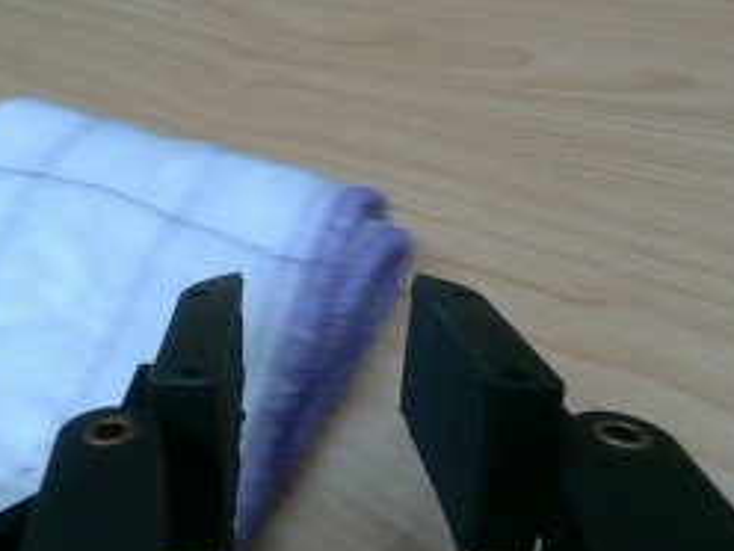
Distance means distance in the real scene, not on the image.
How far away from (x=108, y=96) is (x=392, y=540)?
19.4cm

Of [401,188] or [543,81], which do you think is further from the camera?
[543,81]

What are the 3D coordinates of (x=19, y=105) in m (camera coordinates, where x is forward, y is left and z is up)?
(0.182, 0.104, 0.052)

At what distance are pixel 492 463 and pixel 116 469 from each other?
0.04 metres

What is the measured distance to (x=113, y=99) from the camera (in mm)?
235

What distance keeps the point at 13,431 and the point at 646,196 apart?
171 millimetres

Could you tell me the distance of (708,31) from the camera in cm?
23.5

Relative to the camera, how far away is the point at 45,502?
56 millimetres

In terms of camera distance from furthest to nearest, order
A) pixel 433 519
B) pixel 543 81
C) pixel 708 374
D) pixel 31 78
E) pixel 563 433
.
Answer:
pixel 31 78
pixel 543 81
pixel 708 374
pixel 433 519
pixel 563 433

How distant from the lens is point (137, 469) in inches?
2.42

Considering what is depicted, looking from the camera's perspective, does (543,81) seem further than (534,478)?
Yes

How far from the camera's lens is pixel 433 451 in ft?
0.29

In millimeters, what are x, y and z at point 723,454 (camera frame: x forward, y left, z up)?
(140, -71, -36)

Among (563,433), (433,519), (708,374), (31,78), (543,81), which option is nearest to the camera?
(563,433)

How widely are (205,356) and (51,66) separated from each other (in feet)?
0.76

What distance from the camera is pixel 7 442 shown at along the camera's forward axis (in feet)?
0.43

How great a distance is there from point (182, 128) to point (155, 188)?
7.3 cm

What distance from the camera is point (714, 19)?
23.9cm

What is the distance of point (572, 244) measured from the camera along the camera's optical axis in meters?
0.18

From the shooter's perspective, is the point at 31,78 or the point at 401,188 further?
the point at 31,78

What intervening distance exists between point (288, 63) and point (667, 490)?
21.1cm

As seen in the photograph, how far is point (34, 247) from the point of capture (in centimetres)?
15.1

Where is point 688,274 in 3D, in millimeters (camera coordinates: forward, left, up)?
(170, -77, 0)
